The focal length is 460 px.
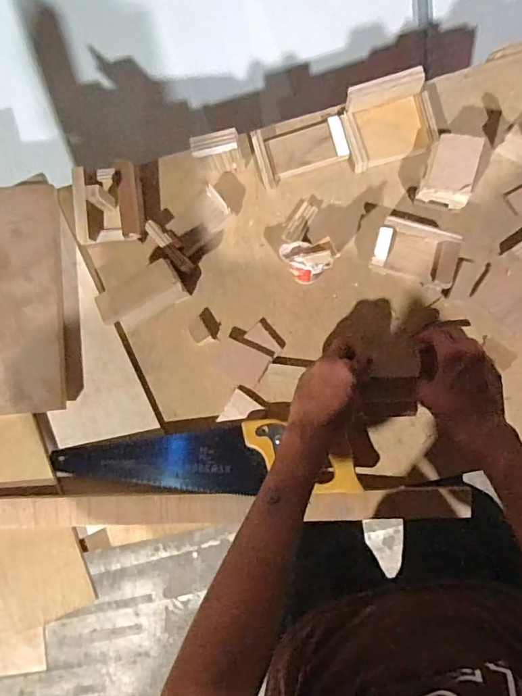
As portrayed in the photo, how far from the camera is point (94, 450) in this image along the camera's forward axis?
0.64 meters

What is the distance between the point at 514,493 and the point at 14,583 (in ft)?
2.00

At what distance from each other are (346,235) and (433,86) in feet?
0.76

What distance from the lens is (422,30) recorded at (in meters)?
1.03

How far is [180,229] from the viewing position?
0.66m

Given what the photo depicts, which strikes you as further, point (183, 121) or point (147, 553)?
point (147, 553)

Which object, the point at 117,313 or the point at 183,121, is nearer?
the point at 117,313

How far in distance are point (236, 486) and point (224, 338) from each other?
197mm

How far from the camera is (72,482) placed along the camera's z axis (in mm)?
621

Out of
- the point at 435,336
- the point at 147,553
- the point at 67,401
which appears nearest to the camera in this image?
the point at 435,336

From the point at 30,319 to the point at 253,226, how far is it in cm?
33.1

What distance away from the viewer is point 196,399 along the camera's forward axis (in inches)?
25.16

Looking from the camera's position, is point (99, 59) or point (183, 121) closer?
point (99, 59)

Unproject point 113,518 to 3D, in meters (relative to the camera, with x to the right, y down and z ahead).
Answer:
(-0.187, 0.217, 0.588)

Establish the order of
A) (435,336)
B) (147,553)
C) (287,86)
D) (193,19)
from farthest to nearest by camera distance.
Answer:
1. (147,553)
2. (287,86)
3. (193,19)
4. (435,336)

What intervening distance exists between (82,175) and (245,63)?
25.37 inches

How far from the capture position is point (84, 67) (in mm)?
1002

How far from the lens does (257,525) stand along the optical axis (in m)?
0.45

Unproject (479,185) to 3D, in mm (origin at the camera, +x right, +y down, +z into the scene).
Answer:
(289, -215, 611)

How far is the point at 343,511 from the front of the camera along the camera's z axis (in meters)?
0.58

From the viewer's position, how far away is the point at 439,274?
576 mm

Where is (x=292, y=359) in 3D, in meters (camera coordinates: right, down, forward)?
(0.043, 0.016, 0.627)

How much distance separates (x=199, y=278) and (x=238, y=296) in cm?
6.2
